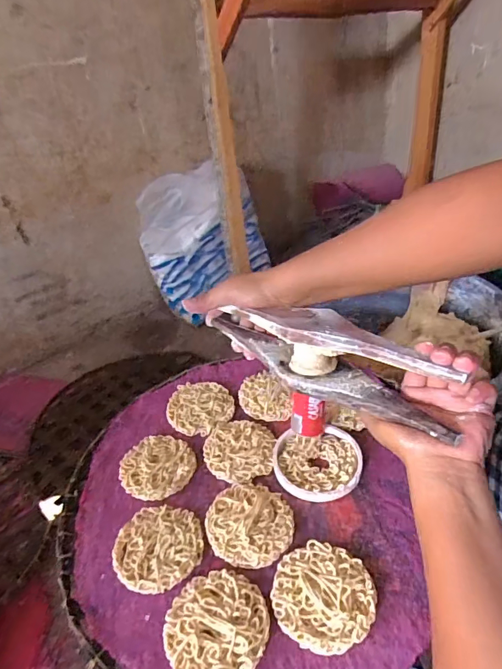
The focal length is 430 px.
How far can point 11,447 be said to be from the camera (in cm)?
76.8

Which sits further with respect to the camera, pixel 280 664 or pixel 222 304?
pixel 222 304

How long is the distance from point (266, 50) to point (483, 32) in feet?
1.77

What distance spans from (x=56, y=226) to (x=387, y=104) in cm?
104.1

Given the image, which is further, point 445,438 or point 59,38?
point 59,38

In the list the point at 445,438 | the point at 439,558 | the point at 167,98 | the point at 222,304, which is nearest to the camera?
the point at 439,558

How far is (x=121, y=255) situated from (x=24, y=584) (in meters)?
0.68

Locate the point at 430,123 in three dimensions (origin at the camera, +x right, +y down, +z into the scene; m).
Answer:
(0.526, -0.617, 1.265)

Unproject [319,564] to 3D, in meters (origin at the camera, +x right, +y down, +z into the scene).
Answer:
(0.055, 0.185, 0.349)

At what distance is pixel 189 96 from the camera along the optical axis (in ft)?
3.17

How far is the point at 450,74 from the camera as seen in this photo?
117.4cm

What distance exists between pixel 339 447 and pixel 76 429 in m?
0.52

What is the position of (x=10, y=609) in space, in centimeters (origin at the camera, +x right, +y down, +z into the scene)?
(-30.1, 34.3, 54.0)

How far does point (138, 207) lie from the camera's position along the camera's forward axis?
93.8cm

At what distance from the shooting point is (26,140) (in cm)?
79.8

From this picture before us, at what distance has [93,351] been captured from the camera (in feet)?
3.33

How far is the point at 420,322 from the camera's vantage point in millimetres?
804

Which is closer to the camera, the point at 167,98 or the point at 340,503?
the point at 340,503

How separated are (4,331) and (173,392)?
571mm

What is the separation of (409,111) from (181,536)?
1414 millimetres

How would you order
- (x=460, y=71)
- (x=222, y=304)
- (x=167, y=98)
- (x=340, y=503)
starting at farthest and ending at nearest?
1. (x=460, y=71)
2. (x=167, y=98)
3. (x=222, y=304)
4. (x=340, y=503)

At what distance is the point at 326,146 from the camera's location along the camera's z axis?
1.36 m

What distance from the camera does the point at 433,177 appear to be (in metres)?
1.33
